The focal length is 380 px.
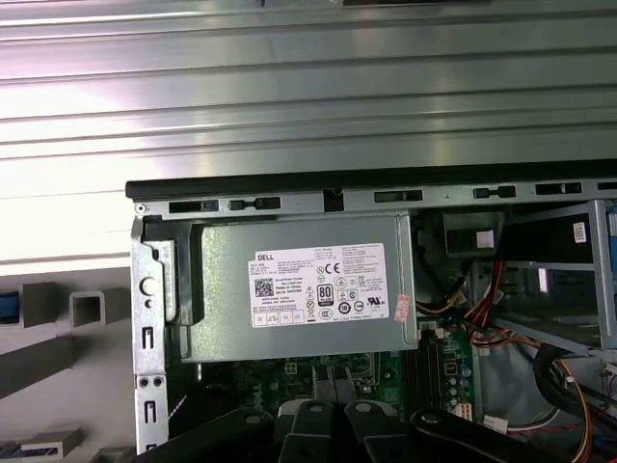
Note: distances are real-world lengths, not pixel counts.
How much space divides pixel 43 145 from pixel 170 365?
0.301m

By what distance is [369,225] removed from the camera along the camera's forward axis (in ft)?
0.715

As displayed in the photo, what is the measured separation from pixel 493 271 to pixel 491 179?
0.459 ft

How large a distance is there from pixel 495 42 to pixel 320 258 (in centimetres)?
33.5

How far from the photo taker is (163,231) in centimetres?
20.5

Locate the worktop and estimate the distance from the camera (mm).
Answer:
[290, 95], 384 mm

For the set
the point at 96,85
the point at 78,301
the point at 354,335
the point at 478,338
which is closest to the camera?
the point at 354,335

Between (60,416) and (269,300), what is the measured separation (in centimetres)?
28.8

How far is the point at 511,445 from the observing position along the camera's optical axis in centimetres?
9.0

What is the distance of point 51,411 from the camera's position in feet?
1.166

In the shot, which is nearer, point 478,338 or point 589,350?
point 589,350

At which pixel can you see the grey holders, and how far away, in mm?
[90,308], 341 mm

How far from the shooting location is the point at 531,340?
0.343m

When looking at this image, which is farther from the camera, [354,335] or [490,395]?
[490,395]

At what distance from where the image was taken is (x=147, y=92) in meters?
0.380

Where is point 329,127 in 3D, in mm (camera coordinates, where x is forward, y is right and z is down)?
(383, 21, -109)

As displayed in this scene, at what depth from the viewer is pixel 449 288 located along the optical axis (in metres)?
0.369

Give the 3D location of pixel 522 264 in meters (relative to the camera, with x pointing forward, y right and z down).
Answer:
(0.299, 0.169, 0.022)

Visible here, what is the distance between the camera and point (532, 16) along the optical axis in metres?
0.395
